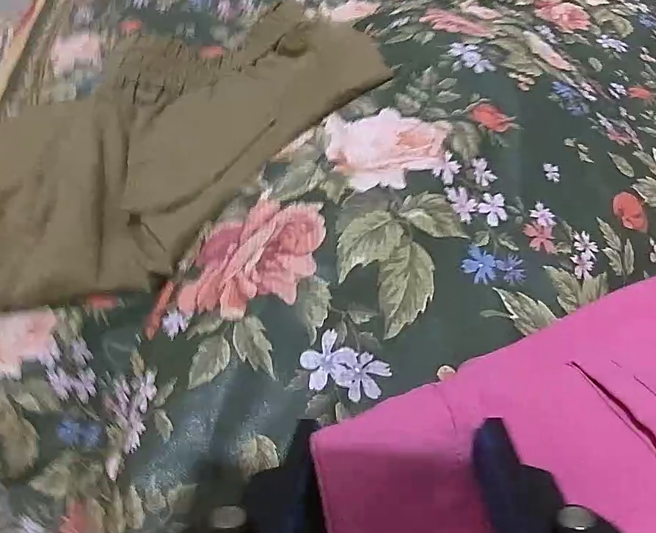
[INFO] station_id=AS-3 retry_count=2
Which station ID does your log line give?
AS-3
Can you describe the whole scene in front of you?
I see two pieces of clothing lying on a dark green surface covered in a floral print. An olive garment with a gathered section is at the upper left, and a bright pink one is at the lower right. Dark gripper fingers reach in from the bottom, next to the edge of the pink garment.
Point (468, 139) or the olive garment at (121, 170): which one is nearer the camera?
Point (468, 139)
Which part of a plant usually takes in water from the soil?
The roots
Camera-wise, point (364, 470) or point (164, 342), which is closer?
Point (364, 470)
Check whether point (205, 191) lies at a greater depth than point (82, 66). Answer yes or no.
No
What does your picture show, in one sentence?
It shows an olive garment and a pink garment on a dark, flower-patterned covering, with my dark gripper fingers at the bottom.
Which is farther from the spot the photo was taken from, point (198, 32) or point (518, 294)?
Point (198, 32)
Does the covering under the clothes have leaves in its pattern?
Yes, its pattern includes leaves.
